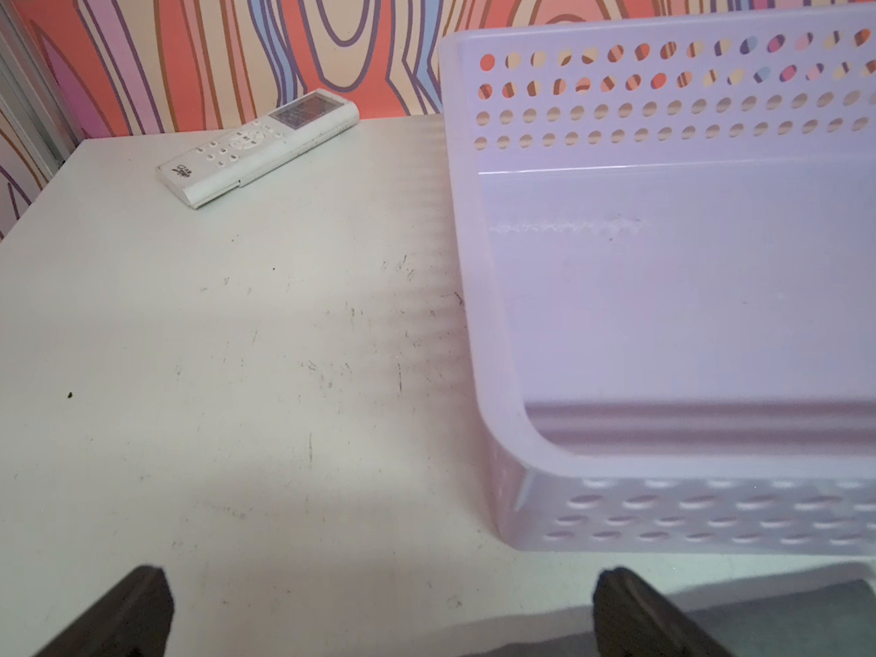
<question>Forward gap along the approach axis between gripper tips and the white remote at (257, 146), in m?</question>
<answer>0.294 m</answer>
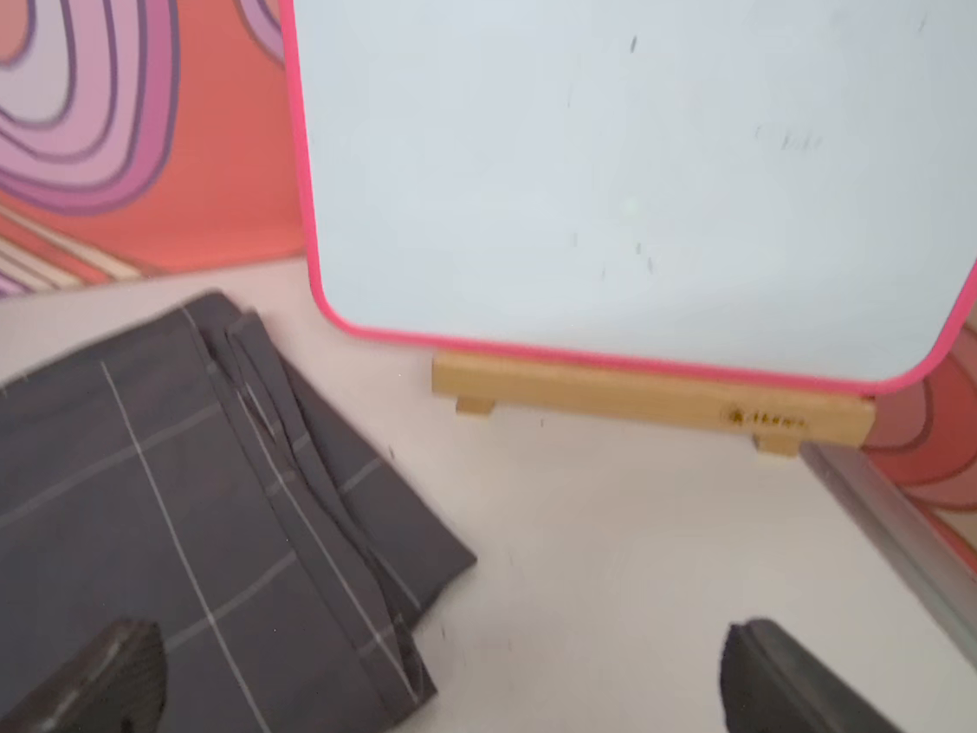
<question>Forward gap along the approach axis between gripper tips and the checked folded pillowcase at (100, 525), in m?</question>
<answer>0.134 m</answer>
